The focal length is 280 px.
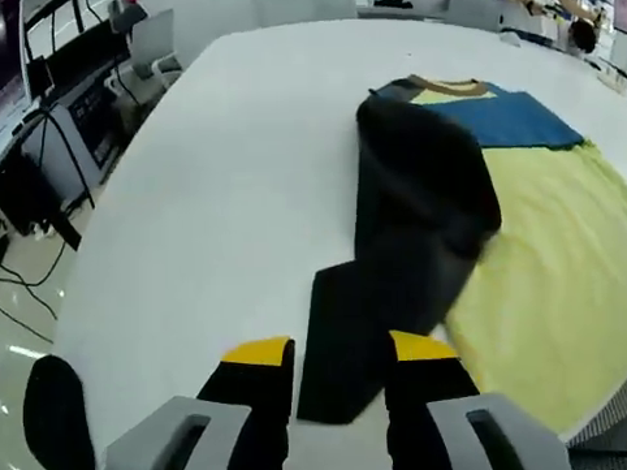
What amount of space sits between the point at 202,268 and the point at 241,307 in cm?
4.2

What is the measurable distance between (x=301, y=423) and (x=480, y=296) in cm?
12.2

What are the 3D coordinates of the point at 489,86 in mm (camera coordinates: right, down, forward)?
(280, -233, 327)

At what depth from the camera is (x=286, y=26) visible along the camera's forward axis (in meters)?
0.768

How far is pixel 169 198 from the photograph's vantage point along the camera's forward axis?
0.223m

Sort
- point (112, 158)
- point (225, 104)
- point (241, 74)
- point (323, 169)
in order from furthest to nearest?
point (112, 158) → point (241, 74) → point (225, 104) → point (323, 169)

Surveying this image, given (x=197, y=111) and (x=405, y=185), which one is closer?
(x=405, y=185)

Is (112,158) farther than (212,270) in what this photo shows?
Yes

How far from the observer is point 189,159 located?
0.259 meters

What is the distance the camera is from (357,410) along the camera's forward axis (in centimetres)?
11.4

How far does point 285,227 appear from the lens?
0.190m

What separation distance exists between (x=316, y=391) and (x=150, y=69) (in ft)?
7.326

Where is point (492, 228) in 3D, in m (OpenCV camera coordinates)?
(0.117, -0.002, 0.154)

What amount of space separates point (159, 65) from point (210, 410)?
1955mm

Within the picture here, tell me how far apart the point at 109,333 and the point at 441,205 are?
24.3 centimetres

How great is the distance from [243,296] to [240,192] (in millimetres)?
93

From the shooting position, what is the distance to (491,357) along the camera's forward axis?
0.116 m

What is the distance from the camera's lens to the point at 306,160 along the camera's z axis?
0.235 m

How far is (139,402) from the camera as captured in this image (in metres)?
0.117

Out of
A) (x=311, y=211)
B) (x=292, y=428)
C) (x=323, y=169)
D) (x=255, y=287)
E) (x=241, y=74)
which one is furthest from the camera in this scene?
(x=241, y=74)

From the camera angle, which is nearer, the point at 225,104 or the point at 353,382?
the point at 353,382

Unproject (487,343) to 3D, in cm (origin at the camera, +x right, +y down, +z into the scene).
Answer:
(9.4, 6.2, 12.2)

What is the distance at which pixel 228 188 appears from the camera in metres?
0.222
